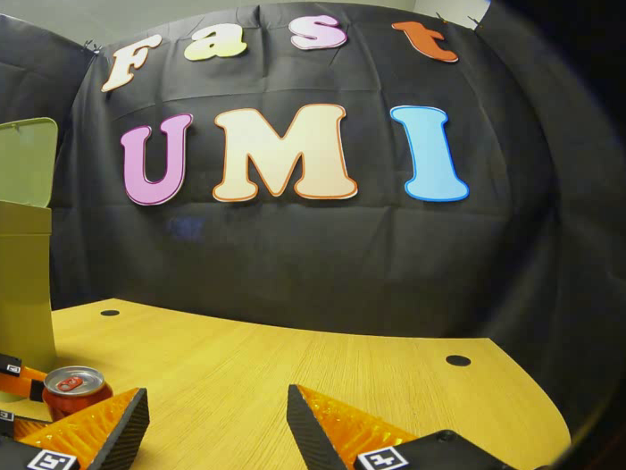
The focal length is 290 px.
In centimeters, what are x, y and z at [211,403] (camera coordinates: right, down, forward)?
(-11.5, 24.8, 29.0)

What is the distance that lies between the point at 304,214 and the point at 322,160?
0.511ft

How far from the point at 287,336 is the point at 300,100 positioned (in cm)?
66.8

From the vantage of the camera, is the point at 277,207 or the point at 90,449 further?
the point at 277,207

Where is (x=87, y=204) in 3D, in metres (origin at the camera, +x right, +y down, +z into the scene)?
(-0.813, -0.160, 0.801)

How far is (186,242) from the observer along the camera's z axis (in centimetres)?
72.5

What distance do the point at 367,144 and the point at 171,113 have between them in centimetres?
60.0

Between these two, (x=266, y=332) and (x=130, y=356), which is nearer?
(x=130, y=356)

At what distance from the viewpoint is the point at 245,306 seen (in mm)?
696

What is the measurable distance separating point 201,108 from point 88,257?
744 mm

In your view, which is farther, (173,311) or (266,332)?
(173,311)

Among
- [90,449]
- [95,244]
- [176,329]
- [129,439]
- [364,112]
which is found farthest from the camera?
[95,244]

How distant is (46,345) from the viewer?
244 mm

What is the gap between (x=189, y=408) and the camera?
26.6 centimetres

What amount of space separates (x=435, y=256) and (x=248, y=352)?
1.549 ft

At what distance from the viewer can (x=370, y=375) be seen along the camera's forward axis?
1.375 feet

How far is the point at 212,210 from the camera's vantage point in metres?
0.711

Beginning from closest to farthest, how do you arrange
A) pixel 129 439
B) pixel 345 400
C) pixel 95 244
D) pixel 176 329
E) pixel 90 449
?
pixel 90 449
pixel 129 439
pixel 345 400
pixel 176 329
pixel 95 244

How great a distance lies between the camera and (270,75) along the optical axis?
2.292 feet

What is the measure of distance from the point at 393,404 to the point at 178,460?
0.290 m

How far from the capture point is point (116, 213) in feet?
2.546

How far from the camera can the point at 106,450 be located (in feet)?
0.164

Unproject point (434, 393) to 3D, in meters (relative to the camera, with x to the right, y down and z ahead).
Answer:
(0.217, 0.256, 0.346)
